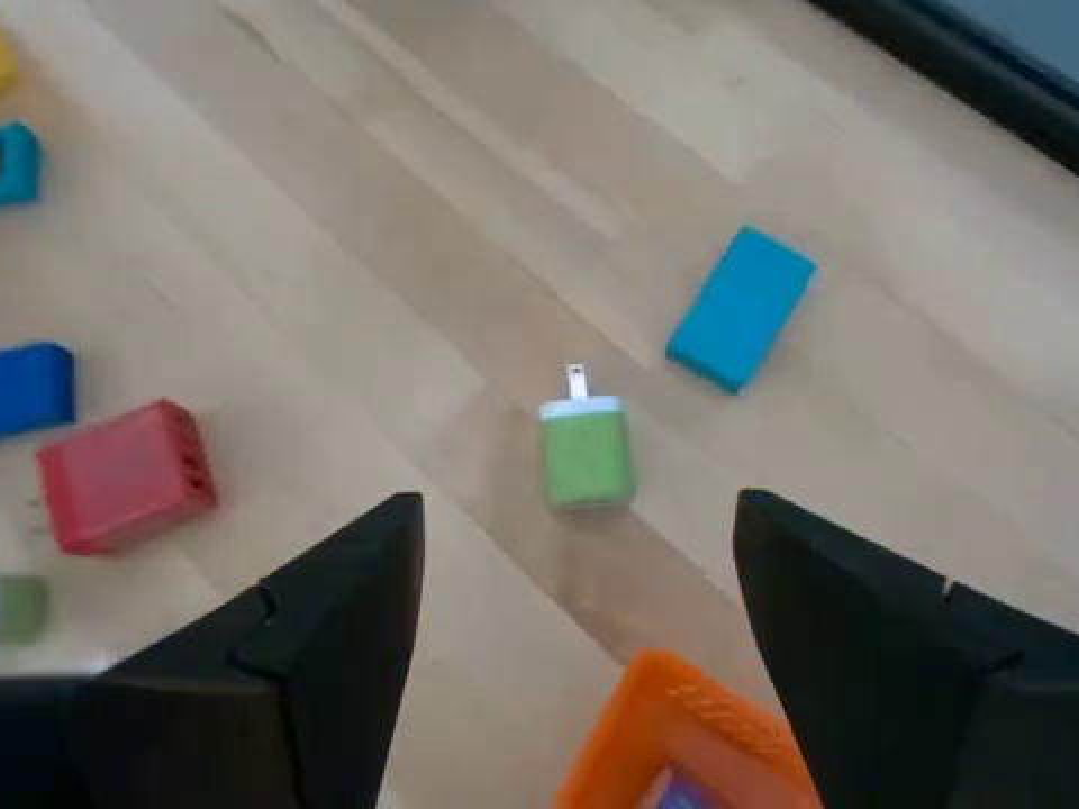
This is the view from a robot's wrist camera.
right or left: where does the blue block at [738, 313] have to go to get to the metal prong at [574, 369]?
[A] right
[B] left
[B]
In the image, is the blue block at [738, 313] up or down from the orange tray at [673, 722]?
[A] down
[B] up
[B]
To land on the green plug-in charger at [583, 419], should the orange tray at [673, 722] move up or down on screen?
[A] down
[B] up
[B]
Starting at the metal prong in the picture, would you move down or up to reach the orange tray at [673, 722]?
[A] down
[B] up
[A]
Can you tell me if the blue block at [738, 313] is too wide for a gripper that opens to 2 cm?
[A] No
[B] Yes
[B]
